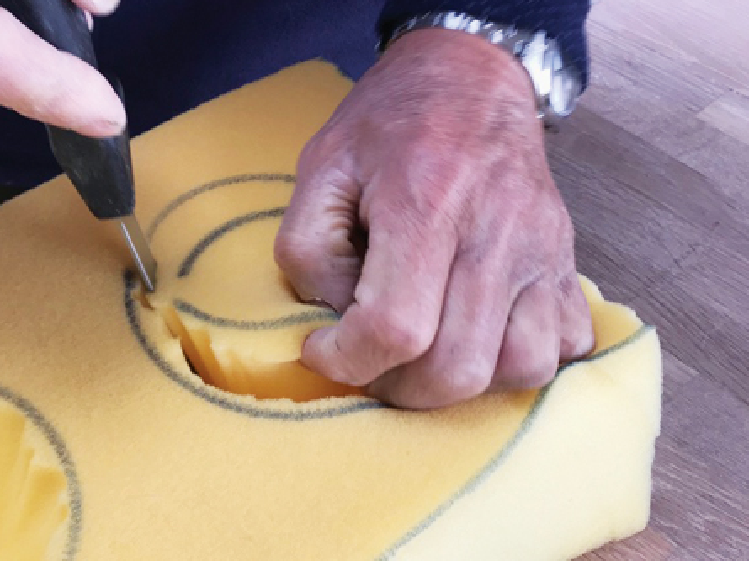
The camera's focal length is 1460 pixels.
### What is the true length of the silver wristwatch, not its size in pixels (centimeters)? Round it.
8

